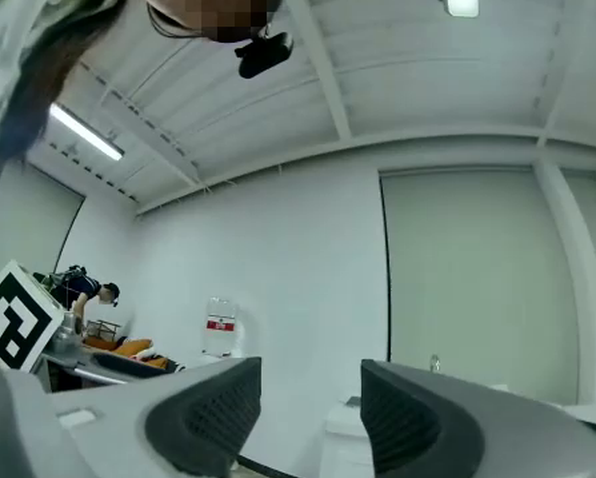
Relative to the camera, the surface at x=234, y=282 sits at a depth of 1.67m.
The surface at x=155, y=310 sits 1.98m from the camera.
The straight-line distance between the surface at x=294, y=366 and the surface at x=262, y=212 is 1.33m.
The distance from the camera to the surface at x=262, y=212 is 1.88m.
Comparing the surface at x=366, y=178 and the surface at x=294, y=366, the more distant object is the surface at x=366, y=178.
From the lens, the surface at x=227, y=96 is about 1.49m away.
